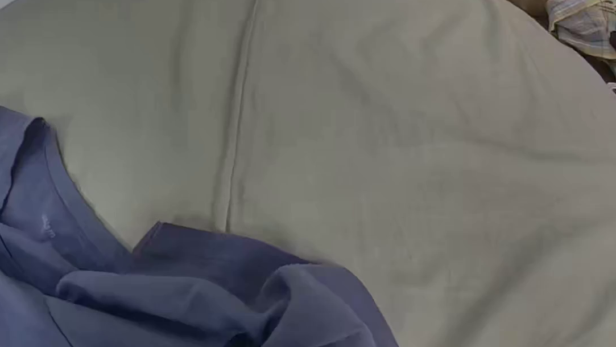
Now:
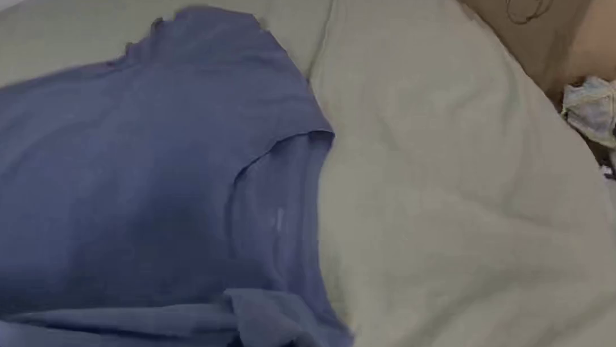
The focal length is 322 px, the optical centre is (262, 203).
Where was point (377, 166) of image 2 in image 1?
[348, 125]
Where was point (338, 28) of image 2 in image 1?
out of view
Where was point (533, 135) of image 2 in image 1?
[526, 57]
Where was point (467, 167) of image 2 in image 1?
[461, 106]
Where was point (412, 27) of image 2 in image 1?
out of view
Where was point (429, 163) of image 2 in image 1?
[414, 109]
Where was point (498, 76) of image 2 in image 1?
[469, 0]
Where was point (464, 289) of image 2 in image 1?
[492, 264]
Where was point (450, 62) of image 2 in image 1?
out of view
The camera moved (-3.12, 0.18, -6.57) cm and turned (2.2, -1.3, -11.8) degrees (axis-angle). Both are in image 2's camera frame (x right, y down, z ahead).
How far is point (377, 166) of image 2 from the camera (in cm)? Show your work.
Match in image 1: (348, 125)
Lens distortion: small
Without the rotation = (348, 125) rotated by (-2.2, 1.3, 11.8) degrees = (368, 157)
Disparity in x = 368 − 377 = -9 px, too small to triangulate
Depth by eye ≈ 28.2 cm
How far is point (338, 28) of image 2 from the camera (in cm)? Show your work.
Match in image 1: out of view, so can't triangulate
Depth by eye ≈ 42.6 cm
